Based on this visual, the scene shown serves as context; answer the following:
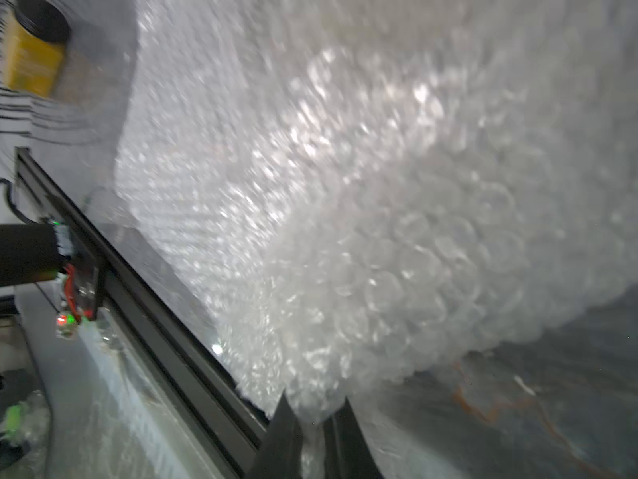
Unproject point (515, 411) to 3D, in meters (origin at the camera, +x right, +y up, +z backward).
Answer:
(0.067, -0.055, -0.093)

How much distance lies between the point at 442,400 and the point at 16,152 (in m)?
0.707

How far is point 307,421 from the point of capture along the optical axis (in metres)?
0.074

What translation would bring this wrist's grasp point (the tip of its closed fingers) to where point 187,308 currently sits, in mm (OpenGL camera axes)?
(-92, 5, -92)

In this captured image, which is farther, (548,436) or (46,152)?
(46,152)

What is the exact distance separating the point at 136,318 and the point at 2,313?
51.8 cm

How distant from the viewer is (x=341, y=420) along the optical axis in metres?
0.072

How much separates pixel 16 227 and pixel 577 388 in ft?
1.424

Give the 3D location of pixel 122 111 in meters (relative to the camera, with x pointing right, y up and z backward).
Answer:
(-0.171, 0.104, -0.228)

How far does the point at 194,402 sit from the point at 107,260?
17.1cm

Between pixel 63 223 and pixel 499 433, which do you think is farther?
pixel 63 223

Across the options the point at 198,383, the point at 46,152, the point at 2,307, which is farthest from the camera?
the point at 2,307

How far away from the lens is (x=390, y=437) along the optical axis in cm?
11.6

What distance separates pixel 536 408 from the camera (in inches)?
3.53

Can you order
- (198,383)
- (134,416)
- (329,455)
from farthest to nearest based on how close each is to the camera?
1. (134,416)
2. (198,383)
3. (329,455)

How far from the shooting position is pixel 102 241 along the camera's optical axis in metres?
0.270

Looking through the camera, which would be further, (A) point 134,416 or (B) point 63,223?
(B) point 63,223

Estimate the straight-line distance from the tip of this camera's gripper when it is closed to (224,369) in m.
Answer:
0.099

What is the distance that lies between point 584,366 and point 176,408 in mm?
238

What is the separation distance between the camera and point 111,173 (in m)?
0.249

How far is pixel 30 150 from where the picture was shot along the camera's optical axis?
44.8cm

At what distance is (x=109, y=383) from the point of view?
274 millimetres

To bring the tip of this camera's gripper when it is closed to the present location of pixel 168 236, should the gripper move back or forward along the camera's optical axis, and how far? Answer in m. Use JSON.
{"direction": "forward", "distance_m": 0.093}

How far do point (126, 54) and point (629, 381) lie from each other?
0.336 meters

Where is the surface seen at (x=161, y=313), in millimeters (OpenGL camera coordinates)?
(-125, -55, -209)

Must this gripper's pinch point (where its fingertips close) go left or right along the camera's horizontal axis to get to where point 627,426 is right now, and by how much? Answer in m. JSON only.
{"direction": "right", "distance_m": 0.085}

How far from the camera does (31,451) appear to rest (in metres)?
0.406
